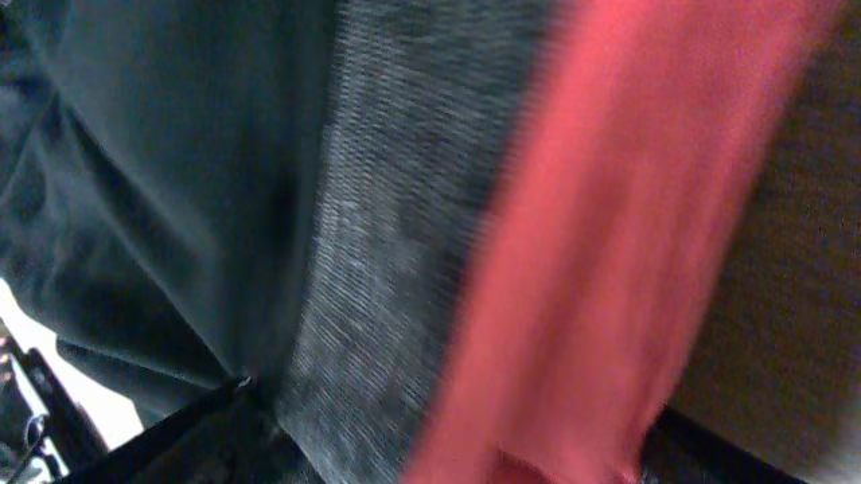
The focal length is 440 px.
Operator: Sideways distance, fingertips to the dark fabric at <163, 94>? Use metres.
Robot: That's 0.081 m to the left.
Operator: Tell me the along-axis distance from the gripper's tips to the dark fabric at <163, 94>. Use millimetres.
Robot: Around 66 mm to go.
